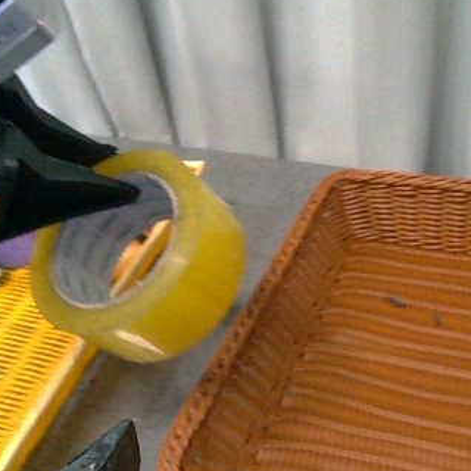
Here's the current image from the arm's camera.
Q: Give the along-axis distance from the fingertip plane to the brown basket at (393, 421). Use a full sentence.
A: The brown basket lies ahead of the gripper tips, along the gripper axis, by 23.7 centimeters.
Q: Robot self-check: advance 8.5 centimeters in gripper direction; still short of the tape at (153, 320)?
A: yes
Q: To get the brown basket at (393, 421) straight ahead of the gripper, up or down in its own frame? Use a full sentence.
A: In the gripper's own frame, the vertical direction toward the brown basket at (393, 421) is down.
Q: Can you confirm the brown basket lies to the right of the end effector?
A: yes
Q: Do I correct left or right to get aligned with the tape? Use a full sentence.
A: The lateral correction needed for the tape is to the left.
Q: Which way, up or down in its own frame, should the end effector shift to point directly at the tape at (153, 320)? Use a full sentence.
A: To aim directly at the tape at (153, 320), the end effector must shift, in its own frame, down.
